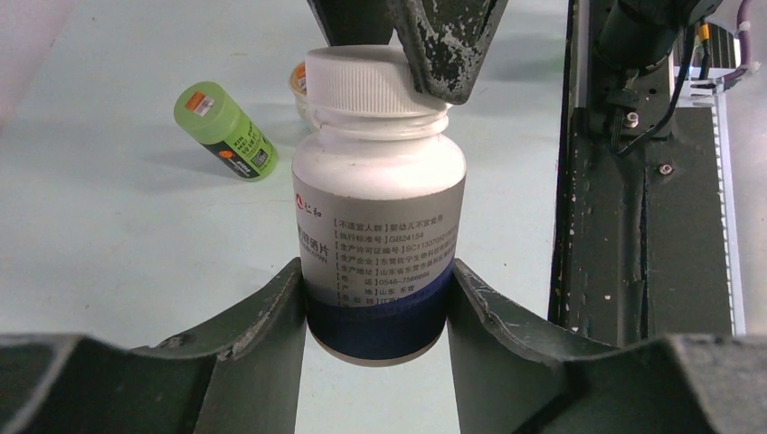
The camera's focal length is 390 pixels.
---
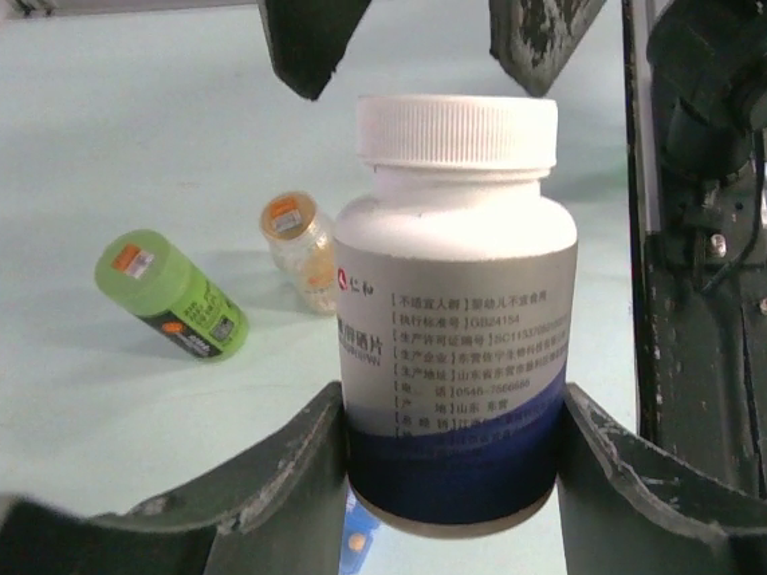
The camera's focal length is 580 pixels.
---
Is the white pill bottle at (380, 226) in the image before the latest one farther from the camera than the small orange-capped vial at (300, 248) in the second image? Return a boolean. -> False
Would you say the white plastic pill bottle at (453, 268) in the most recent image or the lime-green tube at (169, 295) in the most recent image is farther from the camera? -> The lime-green tube.
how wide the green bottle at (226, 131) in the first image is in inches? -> 1.8 inches.
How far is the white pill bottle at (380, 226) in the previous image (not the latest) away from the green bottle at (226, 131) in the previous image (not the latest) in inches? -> 11.4 inches.
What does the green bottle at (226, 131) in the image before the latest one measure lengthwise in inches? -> 4.4 inches.
